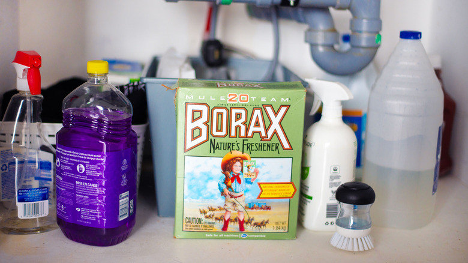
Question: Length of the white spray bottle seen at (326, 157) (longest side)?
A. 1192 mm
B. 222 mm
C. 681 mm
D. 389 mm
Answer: B

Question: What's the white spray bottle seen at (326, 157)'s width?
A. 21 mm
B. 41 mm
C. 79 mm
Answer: C

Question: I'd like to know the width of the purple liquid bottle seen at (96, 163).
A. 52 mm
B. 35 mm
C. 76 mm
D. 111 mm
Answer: D

